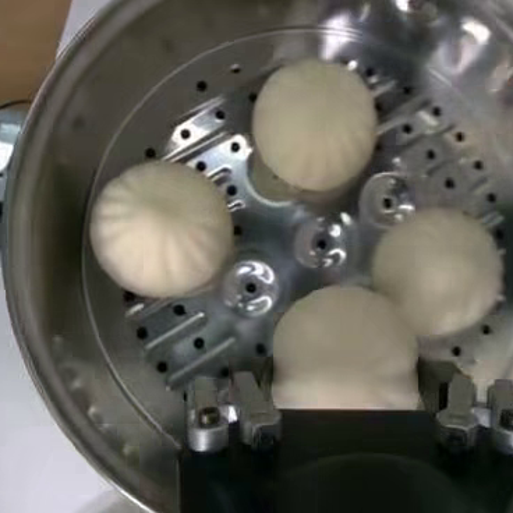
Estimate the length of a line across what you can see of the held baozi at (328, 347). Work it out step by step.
Physical size ≈ 7.1 cm
Edges: (273, 347), (417, 347)
Size in the image = 417 - 273 = 144 px
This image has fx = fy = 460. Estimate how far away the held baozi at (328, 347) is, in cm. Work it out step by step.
Distance from the camera = focal length * physical size / size in the image = 460 * 7.1 / 144 = 22.7 cm
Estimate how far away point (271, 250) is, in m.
0.283
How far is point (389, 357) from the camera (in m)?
0.215
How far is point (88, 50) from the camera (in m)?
0.214
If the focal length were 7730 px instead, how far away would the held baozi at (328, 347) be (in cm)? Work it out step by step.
Distance from the camera = focal length * physical size / size in the image = 7730 * 7.1 / 144 = 381.1 cm
